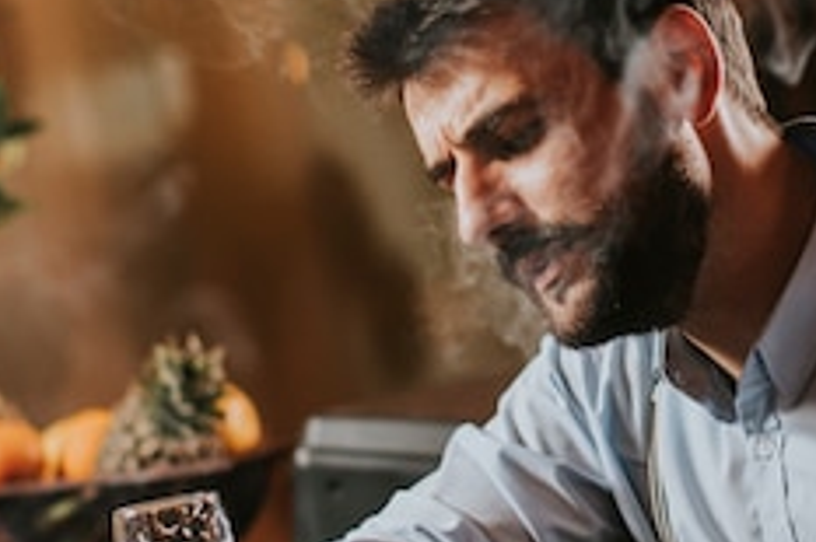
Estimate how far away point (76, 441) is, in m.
2.648
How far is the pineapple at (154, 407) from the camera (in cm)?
255.5
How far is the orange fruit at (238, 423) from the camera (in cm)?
262.0
